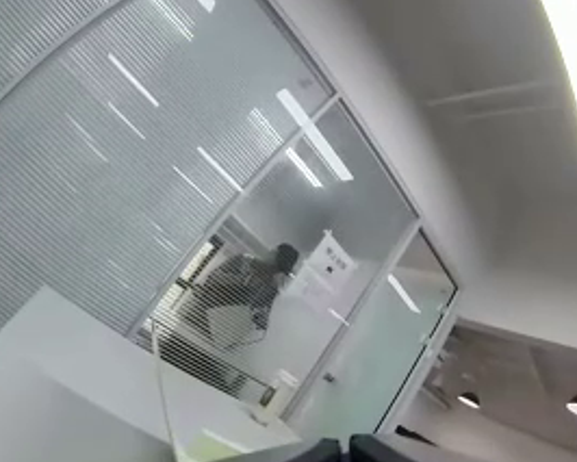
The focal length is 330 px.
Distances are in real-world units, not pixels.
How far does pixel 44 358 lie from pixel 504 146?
10.305 feet

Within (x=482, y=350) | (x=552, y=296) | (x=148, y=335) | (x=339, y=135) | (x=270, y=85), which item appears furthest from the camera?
(x=482, y=350)

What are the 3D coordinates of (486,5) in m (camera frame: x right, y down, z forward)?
(1.220, -1.529, 1.722)

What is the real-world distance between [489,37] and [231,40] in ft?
5.537

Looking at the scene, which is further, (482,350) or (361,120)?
(482,350)

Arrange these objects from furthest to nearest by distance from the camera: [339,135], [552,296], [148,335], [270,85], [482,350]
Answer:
[482,350], [552,296], [339,135], [270,85], [148,335]

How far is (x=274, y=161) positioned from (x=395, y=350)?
1669 millimetres

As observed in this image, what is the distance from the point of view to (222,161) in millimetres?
1594

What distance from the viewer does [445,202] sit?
8.079ft

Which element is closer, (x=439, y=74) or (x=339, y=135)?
(x=339, y=135)

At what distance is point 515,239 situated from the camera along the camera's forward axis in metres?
2.786

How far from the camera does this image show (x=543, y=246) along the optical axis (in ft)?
8.161

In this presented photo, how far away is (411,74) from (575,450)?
260.47 inches

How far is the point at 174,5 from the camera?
4.679 feet

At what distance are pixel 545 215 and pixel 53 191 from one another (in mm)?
3742

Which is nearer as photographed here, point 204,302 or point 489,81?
point 204,302

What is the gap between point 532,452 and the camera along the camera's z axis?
4047 millimetres

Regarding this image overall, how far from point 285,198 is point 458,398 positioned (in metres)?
5.770

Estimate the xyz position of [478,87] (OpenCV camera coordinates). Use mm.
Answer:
(1392, -1134, 2174)

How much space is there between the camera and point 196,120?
4.991ft

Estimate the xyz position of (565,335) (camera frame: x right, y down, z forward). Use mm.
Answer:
(2039, 724, 1826)

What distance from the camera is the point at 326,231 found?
6.254 ft

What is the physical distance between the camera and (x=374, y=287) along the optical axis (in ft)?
6.934
